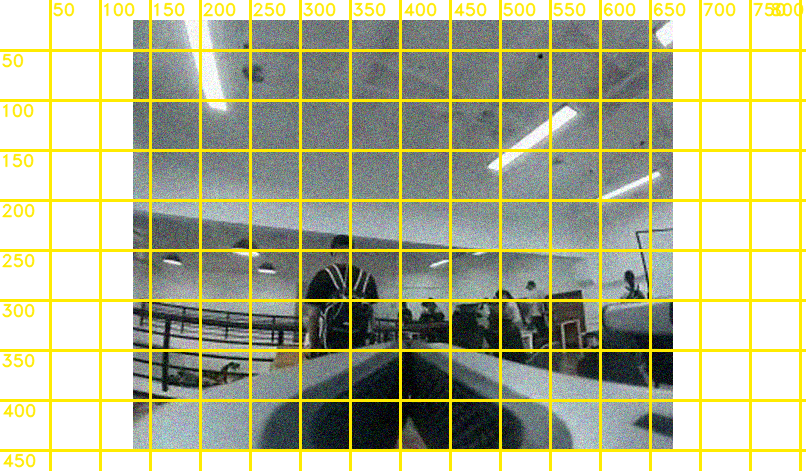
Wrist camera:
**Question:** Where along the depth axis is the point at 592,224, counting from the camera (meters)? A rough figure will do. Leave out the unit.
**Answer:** 4.7

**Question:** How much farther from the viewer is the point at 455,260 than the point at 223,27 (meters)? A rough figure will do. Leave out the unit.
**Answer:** 3.5

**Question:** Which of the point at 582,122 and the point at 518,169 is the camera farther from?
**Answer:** point at 518,169

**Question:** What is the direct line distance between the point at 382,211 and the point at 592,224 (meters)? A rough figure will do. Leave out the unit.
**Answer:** 4.5

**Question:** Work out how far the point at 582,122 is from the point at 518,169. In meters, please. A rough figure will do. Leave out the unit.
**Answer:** 1.3

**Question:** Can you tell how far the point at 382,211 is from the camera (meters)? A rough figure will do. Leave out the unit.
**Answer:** 3.5

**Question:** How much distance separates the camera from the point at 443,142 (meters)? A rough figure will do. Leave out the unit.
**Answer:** 3.7

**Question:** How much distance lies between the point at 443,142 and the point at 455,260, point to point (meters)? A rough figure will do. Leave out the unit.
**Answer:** 2.5

